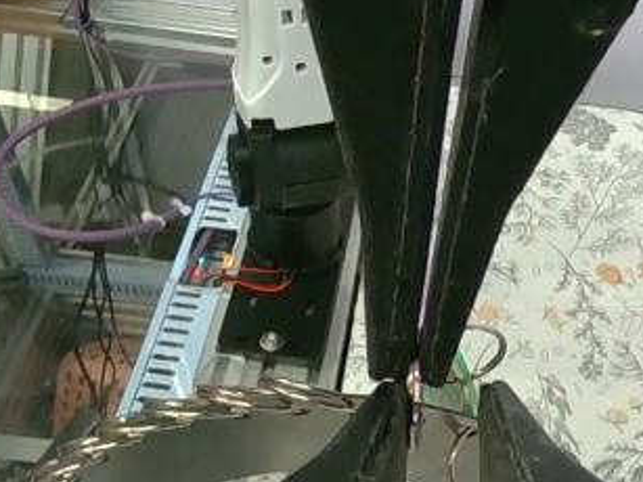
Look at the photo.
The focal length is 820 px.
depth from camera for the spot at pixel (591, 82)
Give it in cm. 81.3 centimetres
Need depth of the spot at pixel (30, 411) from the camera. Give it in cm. 52.7 centimetres
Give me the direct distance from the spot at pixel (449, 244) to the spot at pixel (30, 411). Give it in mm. 460 millimetres
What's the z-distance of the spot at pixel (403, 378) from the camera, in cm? 14.5 centimetres
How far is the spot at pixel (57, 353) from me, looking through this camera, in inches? 22.0 inches
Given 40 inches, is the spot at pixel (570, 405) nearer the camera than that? Yes
